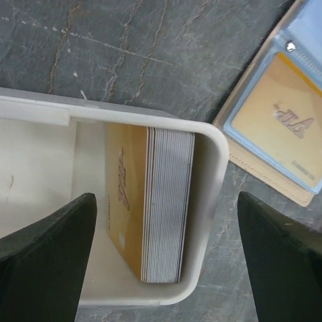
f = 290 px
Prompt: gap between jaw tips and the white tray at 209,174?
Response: 0.030 metres

